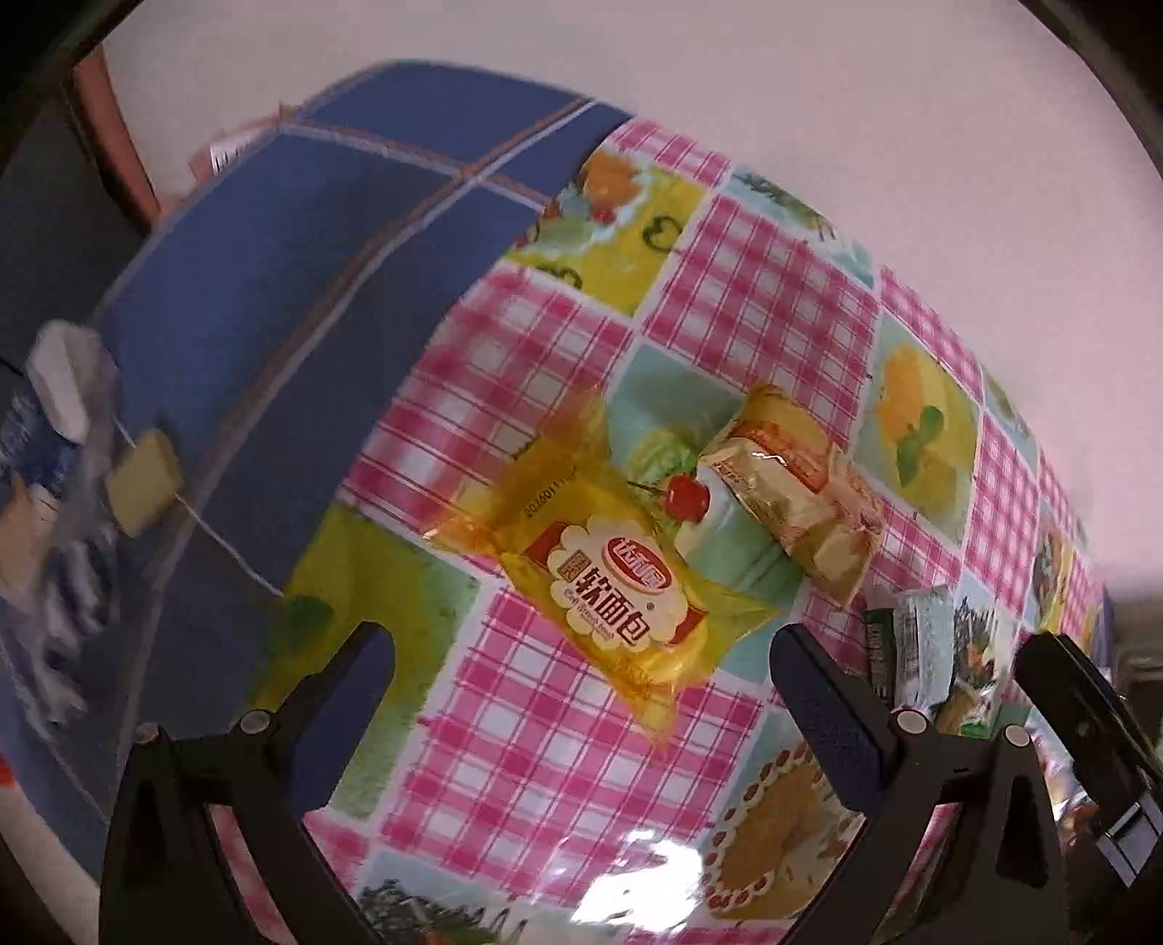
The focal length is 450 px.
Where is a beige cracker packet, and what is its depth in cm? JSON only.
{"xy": [773, 454], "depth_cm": 14.6}
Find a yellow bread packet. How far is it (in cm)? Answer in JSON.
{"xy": [563, 523], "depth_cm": 12.2}
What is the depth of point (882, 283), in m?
0.23
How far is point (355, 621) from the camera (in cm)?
14.5
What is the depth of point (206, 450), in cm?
14.5
